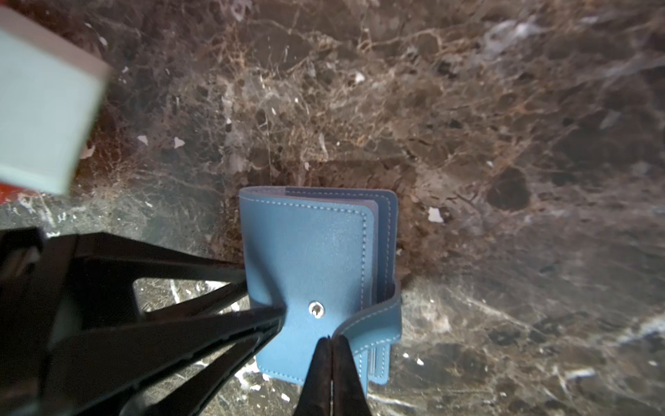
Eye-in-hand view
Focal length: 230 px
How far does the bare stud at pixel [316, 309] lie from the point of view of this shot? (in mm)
The depth is 114 millimetres.
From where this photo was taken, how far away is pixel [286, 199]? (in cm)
Close to 10.4 centimetres.
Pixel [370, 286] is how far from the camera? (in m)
Approximately 0.102 metres.
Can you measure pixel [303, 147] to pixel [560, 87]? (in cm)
Around 10.5 centimetres, point to point.
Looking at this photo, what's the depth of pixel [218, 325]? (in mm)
Approximately 94 millimetres.
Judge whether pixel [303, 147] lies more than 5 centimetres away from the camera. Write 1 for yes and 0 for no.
1
